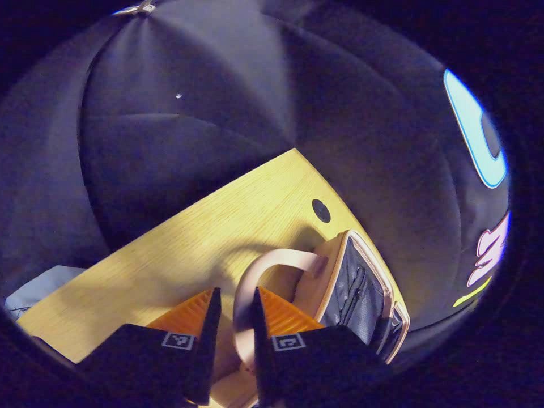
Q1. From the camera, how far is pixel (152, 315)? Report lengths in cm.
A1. 10.7 cm

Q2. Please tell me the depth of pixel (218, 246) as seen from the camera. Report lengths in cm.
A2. 18.9 cm

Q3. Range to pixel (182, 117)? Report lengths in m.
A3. 0.282 m

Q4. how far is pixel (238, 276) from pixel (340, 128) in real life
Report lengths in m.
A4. 0.339 m

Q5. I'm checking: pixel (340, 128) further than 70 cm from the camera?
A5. no

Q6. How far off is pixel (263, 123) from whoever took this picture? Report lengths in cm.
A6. 35.0 cm

